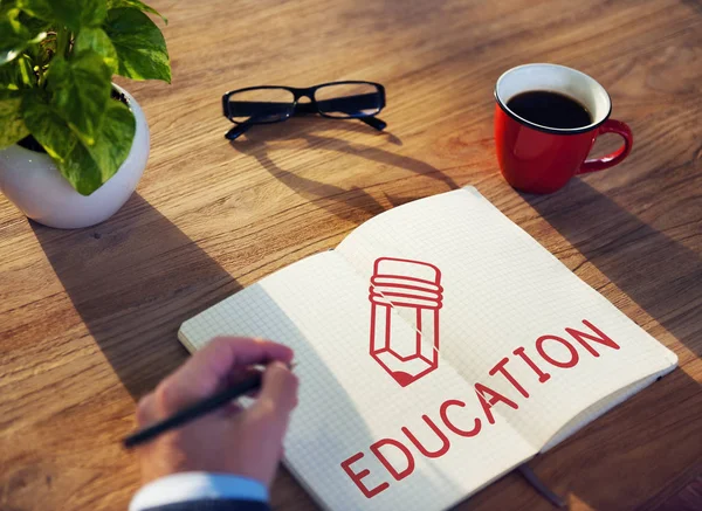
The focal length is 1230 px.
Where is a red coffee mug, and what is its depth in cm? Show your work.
Location: (552, 144)
Endpoints: (495, 140), (625, 124)
Size in pixels = √((625 − 495)² + (140 − 124)²) = 131 px
Physical size ≈ 10.2 cm
Distance = focal length × physical size ÷ size in pixels = 1230 × 10.2 ÷ 131 = 95.8 cm
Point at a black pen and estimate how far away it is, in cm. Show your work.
Location: (194, 411)
Endpoints: (123, 444), (262, 375)
Size in pixels = √((262 − 123)² + (444 − 375)²) = 155 px
Physical size ≈ 9.2 cm
Distance = focal length × physical size ÷ size in pixels = 1230 × 9.2 ÷ 155 = 73.0 cm
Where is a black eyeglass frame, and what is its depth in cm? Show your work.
Location: (304, 106)
Endpoints: (222, 110), (384, 102)
Size in pixels = √((384 − 222)² + (110 − 102)²) = 162 px
Physical size ≈ 13.6 cm
Distance = focal length × physical size ÷ size in pixels = 1230 × 13.6 ÷ 162 = 103.3 cm
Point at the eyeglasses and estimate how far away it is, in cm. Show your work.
Location: (290, 104)
Endpoints: (224, 109), (384, 99)
Size in pixels = √((384 − 224)² + (109 − 99)²) = 160 px
Physical size ≈ 13.5 cm
Distance = focal length × physical size ÷ size in pixels = 1230 × 13.5 ÷ 160 = 103.8 cm
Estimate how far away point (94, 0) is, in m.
0.807
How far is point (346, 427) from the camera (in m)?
0.817
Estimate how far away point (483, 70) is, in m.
1.091
